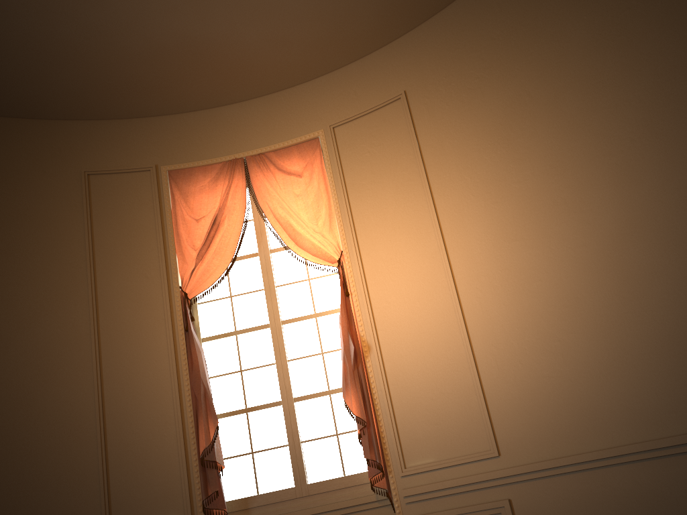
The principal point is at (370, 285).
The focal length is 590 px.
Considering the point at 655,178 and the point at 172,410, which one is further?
the point at 172,410

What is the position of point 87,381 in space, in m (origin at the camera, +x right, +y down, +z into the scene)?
(-2.03, 0.69, 4.26)

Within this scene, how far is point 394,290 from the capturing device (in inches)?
172

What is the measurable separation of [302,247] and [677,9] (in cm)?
287

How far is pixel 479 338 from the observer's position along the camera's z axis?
4.03 meters

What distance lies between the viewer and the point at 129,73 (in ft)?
15.0

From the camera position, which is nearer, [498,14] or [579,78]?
[579,78]

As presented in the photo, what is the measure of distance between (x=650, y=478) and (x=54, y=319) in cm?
408

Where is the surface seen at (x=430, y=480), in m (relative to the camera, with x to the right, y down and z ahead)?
(0.40, 1.31, 3.99)

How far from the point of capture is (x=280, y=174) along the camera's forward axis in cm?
493

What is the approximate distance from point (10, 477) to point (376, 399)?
8.07 ft

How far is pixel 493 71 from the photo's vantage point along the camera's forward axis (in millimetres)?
4237

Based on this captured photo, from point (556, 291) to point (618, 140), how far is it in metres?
0.98

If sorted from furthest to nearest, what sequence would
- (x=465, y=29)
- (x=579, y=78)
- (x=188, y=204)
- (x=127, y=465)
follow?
(x=188, y=204), (x=465, y=29), (x=127, y=465), (x=579, y=78)

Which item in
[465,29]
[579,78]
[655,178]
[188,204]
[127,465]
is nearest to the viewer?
[655,178]

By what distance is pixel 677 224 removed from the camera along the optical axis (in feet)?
10.7

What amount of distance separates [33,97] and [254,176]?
1766 mm

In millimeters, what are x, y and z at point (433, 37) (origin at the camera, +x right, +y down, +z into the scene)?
(481, -1916, 4611)

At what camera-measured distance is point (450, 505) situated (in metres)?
3.90

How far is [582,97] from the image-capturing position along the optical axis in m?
3.74

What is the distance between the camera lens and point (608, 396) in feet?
11.4

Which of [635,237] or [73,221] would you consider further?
[73,221]

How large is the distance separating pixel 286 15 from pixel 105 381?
2961mm
